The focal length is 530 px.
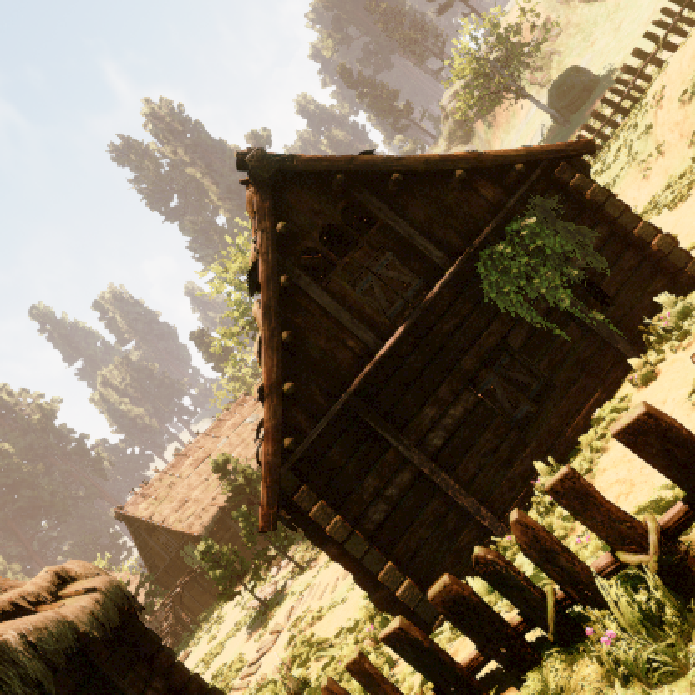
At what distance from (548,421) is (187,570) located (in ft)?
89.3

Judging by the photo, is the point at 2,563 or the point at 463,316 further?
the point at 2,563

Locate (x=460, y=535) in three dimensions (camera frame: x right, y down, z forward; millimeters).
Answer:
(1899, 3131, 9324)

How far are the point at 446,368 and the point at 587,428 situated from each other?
2.69 meters

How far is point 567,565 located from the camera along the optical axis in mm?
3711

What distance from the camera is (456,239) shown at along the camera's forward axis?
1035 centimetres

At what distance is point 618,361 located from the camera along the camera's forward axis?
390 inches

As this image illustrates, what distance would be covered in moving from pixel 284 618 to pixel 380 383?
1151 centimetres

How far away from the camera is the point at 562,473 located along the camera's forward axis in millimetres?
3555

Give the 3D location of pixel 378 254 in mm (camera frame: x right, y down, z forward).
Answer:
(594, -1832, 10249)

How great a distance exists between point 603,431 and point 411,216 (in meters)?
5.13

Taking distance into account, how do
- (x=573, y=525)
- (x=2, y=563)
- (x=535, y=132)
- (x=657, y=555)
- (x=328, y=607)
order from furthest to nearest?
(x=2, y=563) > (x=535, y=132) > (x=328, y=607) > (x=573, y=525) > (x=657, y=555)

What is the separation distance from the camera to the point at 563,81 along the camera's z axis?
37.1 m

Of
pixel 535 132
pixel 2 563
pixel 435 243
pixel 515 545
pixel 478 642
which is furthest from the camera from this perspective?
pixel 2 563

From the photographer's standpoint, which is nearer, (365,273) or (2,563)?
(365,273)

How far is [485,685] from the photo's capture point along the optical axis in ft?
15.1

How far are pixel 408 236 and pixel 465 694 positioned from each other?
24.8 feet

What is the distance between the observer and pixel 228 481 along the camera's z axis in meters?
29.6

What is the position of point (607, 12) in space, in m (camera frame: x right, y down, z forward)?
(21.38, -27.70, 42.66)

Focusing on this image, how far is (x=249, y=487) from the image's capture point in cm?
2981

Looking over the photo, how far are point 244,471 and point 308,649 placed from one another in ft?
58.3

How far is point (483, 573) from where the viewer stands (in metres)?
3.94

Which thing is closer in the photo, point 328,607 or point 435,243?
point 435,243
